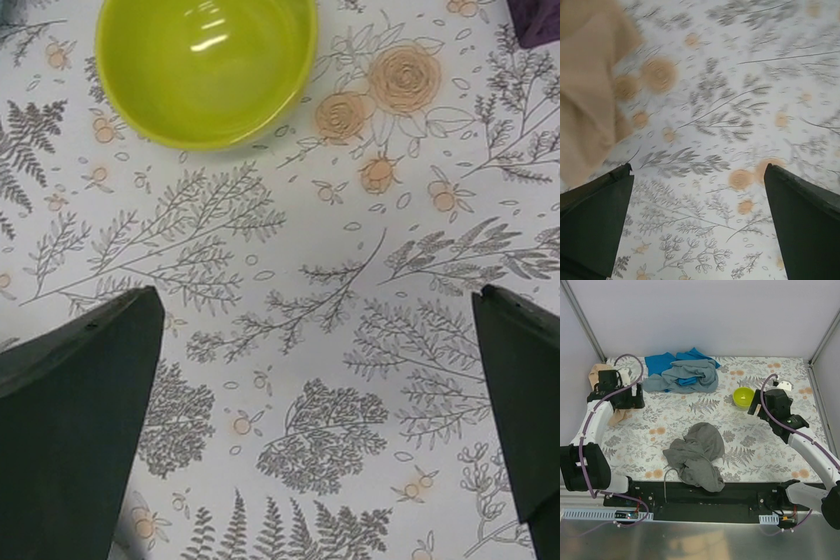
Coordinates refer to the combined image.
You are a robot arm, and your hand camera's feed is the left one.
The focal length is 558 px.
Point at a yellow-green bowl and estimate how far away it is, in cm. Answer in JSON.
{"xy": [207, 36], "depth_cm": 29.9}
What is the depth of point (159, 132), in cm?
26.7
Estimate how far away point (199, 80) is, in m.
0.30
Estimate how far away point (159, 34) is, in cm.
29.3
